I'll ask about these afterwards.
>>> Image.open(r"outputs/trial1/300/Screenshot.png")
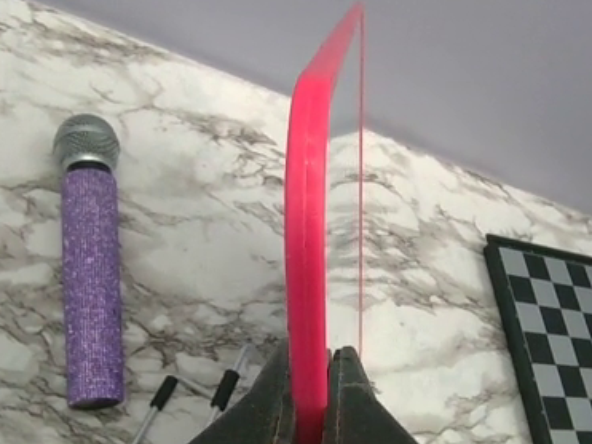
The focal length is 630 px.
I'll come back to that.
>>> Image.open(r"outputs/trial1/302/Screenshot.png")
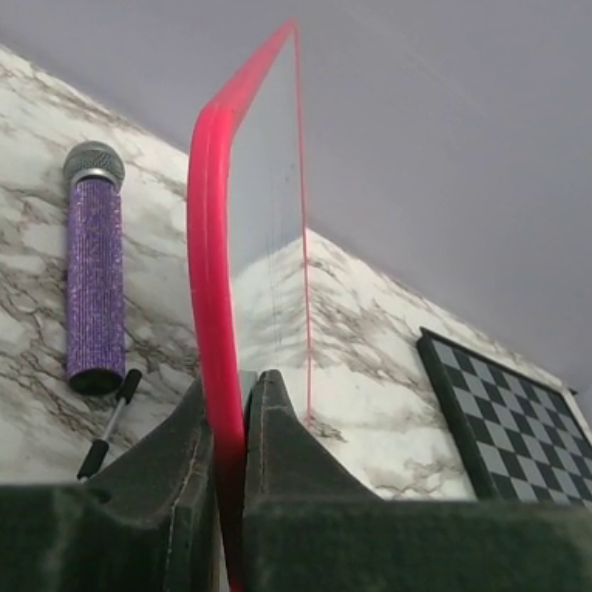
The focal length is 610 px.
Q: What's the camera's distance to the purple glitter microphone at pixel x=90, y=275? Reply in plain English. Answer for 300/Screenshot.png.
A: About 45.0 centimetres.
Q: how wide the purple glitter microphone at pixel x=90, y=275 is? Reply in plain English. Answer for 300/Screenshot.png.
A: 4.0 centimetres or so.
